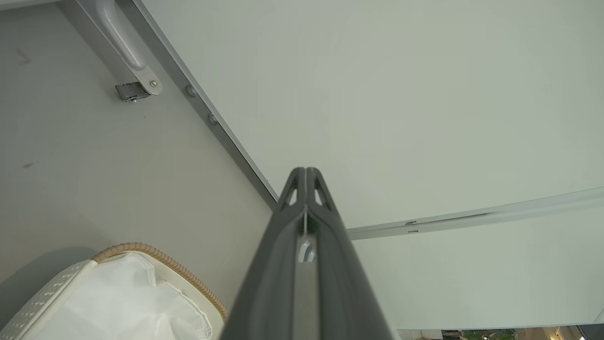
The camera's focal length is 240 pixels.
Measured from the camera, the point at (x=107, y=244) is 0.414m away.
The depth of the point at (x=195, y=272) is 0.565m.
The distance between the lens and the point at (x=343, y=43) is 0.486m.
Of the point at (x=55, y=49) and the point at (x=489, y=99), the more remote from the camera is the point at (x=489, y=99).
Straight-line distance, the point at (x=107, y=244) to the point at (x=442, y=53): 0.736m.
